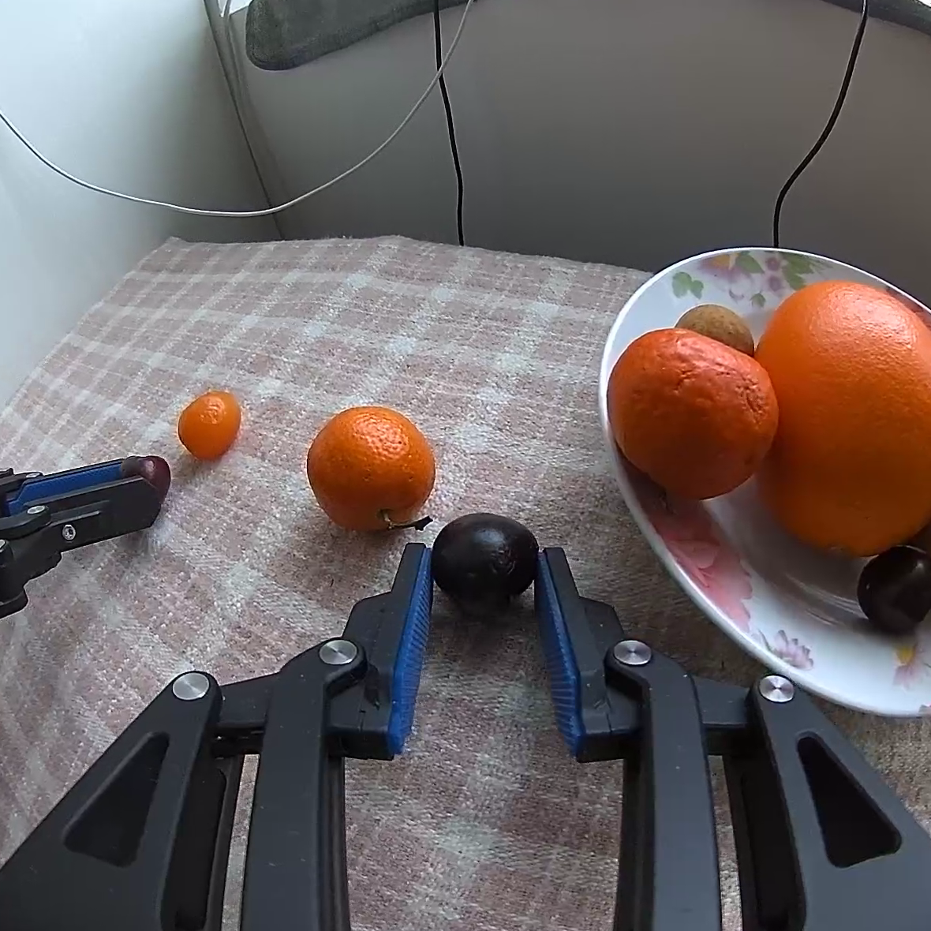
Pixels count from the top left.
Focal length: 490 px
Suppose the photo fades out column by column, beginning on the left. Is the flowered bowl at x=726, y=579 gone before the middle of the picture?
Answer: no
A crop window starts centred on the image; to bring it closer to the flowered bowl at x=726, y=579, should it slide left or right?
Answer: right
